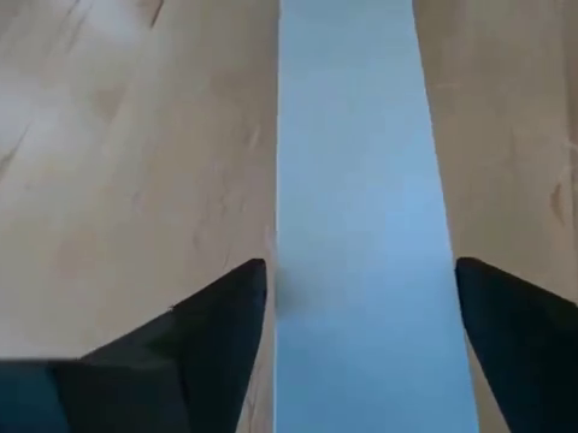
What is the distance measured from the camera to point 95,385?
0.046 metres

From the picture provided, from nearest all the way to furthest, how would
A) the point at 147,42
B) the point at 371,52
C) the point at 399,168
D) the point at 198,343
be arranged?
the point at 198,343, the point at 399,168, the point at 371,52, the point at 147,42

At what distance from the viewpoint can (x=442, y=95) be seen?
18.4 centimetres

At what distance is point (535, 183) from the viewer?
0.160 m

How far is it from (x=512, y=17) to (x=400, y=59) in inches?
4.31

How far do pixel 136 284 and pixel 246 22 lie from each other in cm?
15.0

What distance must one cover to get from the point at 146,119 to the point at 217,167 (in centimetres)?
4.9

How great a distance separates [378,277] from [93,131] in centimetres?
16.9

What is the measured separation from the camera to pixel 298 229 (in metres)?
0.114

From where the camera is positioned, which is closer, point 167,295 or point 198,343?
point 198,343

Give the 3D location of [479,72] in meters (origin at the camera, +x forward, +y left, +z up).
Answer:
(0.185, -0.094, 0.071)

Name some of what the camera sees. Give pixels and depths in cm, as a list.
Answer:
- lid (352, 241): 11.0 cm

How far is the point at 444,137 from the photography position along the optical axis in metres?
0.175

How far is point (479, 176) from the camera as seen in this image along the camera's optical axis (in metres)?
0.165

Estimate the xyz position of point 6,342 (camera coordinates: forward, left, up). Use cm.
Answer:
(17.2, 11.5, -5.2)

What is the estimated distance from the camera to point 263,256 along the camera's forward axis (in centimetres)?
16.8

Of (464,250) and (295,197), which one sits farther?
(464,250)

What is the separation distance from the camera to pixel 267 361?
0.151m
